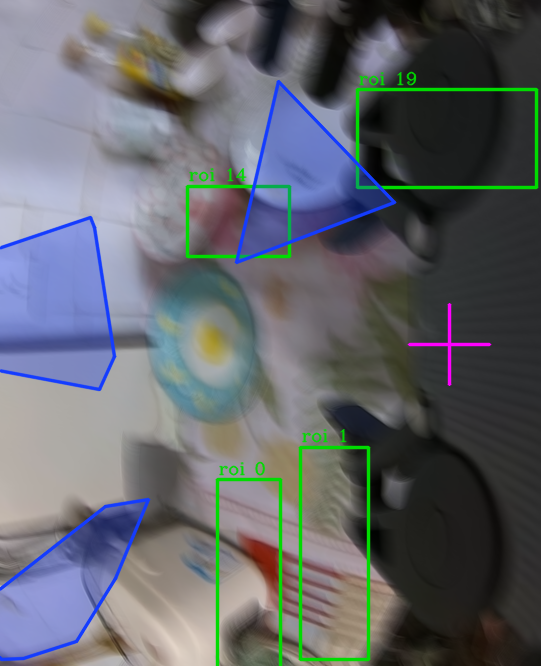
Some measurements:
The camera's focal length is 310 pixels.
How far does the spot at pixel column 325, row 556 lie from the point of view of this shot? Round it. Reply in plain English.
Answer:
13 in.
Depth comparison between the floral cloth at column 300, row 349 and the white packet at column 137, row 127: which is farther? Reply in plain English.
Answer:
My answer is the white packet.
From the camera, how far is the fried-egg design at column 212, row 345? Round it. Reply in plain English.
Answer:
Roughly 16 in.
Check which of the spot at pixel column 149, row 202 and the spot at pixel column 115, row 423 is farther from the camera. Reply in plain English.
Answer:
The spot at pixel column 149, row 202, I'd say.
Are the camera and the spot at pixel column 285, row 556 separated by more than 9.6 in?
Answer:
Yes
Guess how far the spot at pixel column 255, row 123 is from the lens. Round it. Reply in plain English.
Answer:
Its depth is about 13 in.
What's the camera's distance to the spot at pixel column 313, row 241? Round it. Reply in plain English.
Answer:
The camera is 13 in from the spot at pixel column 313, row 241.
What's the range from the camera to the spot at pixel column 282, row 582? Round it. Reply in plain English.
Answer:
Maybe 14 in.
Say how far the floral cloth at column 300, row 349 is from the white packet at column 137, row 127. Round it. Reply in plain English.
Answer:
The distance is about 17 in.
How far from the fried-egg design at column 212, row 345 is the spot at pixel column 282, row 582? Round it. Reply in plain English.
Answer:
15 in
